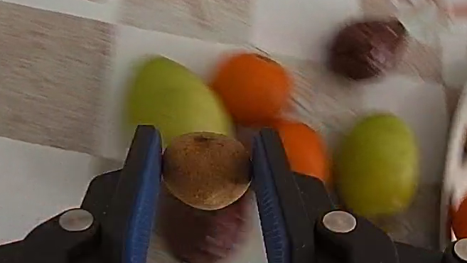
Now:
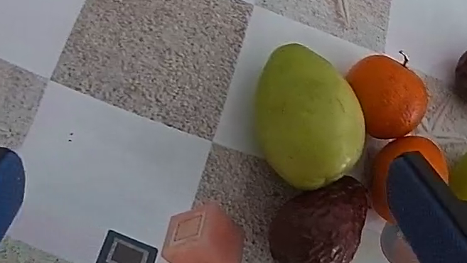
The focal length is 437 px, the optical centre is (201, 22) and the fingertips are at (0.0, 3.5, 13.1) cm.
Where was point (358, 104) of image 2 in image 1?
[218, 102]
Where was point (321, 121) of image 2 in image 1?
[179, 125]
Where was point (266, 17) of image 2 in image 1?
[129, 33]
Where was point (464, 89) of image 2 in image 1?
[340, 66]
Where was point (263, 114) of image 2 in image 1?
[134, 124]
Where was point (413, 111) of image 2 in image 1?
[275, 99]
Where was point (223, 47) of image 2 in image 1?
[93, 68]
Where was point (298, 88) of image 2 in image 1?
[156, 98]
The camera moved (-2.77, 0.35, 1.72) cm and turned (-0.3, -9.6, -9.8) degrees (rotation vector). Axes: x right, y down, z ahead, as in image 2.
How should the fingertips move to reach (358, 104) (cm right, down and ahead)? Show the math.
In image 1: (218, 102)
Lens distortion: too large to triangulate
Depth ≈ 14.5 cm
Right of the camera ≈ 5.5 cm
Down from the camera ≈ 2.9 cm
Offset = (right, down, depth) - fingertips = (5.5, 2.9, 14.5) - (0.0, 3.5, 13.1) = (5.5, -0.6, 1.4) cm
If I closed now, would that point be between the fingertips? no
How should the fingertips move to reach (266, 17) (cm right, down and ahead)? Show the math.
In image 1: (129, 33)
Lens distortion: small
Without the rotation = (129, 33) rotated by (0.3, 9.6, 9.8) degrees = (202, 25)
Shift in x = 202 - 266 = -64 px
Pixels from centre = 202 - 201 = 1 px
Depth = (focal length * move right - pixels from centre * move ahead) / shift = (437 * (-2.77) - 1 * 1.72) / (-64) = (-1210.49 - 1.72) / (-64) = -1212.21 / (-64) = 18.9 cm
Right of the camera = (x - centre x) * depth / focal length = (266 - 201) * 18.9 / 437 = 2.8 cm
Down from the camera = (y - centre y) * depth / focal length = (17 - 22) * 18.9 / 437 = -0.2 cm
Offset = (right, down, depth) - fingertips = (2.8, -0.2, 18.9) - (0.0, 3.5, 13.1) = (2.8, -3.7, 5.8) cm
If I closed now, would that point be between the fingertips? no
